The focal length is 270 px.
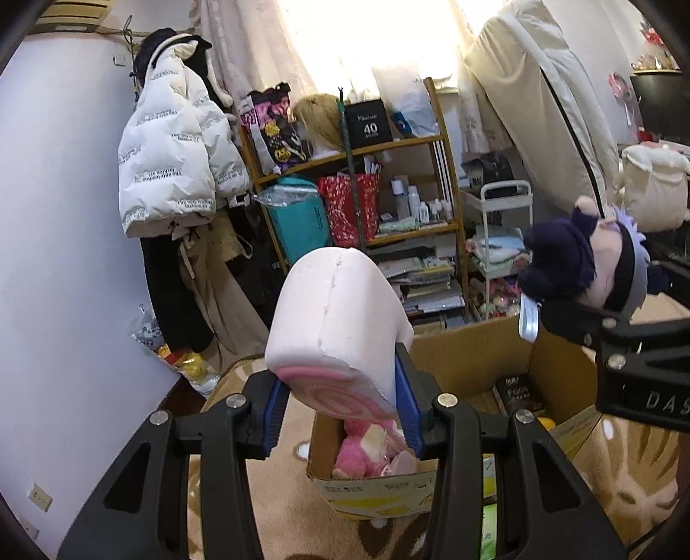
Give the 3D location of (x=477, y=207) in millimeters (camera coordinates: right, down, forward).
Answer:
(416, -226, 740)

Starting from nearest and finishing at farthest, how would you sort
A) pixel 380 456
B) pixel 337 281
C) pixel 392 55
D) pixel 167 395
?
pixel 337 281 < pixel 380 456 < pixel 392 55 < pixel 167 395

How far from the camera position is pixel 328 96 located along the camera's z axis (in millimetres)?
779

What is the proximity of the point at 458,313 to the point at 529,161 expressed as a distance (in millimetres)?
679

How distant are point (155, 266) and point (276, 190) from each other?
0.488 metres

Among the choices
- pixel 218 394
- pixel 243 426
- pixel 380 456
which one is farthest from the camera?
pixel 218 394

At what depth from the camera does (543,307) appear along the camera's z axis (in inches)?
4.13

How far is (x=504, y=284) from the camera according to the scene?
1050 mm

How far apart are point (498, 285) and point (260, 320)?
100.7 centimetres

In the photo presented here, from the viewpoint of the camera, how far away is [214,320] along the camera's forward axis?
3.011 ft

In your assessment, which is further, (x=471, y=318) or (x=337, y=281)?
(x=471, y=318)

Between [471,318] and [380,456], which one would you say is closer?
[380,456]

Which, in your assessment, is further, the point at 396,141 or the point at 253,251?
the point at 253,251

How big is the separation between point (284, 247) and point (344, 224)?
228mm

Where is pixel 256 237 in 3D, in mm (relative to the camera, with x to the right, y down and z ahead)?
(-370, -180, 1061)

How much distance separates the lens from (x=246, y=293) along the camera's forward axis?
1.019 m

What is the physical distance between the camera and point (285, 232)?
0.877 meters

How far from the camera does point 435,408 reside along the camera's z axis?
0.071 metres

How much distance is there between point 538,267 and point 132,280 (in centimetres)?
118.1

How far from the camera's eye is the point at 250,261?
3.377ft

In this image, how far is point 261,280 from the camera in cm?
107.9

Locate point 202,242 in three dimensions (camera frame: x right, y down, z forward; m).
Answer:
(-0.493, -0.132, 0.829)

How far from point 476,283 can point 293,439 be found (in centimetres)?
99.2
